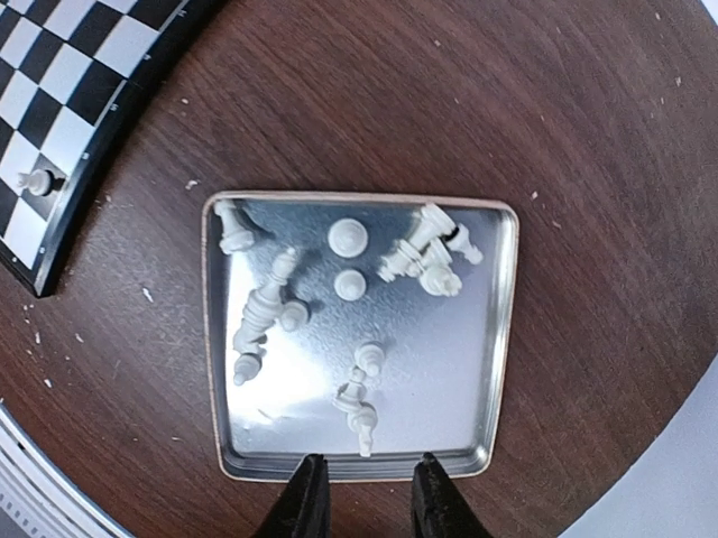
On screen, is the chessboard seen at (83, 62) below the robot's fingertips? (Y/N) N
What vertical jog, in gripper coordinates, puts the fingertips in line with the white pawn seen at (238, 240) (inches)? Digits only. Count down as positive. -1.0
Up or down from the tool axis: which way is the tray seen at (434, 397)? down
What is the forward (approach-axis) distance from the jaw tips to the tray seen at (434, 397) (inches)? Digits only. 4.1
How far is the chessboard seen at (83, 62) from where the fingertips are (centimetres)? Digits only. 25.2
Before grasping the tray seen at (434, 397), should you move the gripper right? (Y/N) Y
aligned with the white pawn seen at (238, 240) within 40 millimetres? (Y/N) N
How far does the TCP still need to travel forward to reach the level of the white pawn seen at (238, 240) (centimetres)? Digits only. 10.9
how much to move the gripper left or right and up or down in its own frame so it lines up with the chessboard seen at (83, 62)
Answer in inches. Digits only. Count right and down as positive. [-6.6, -5.3]
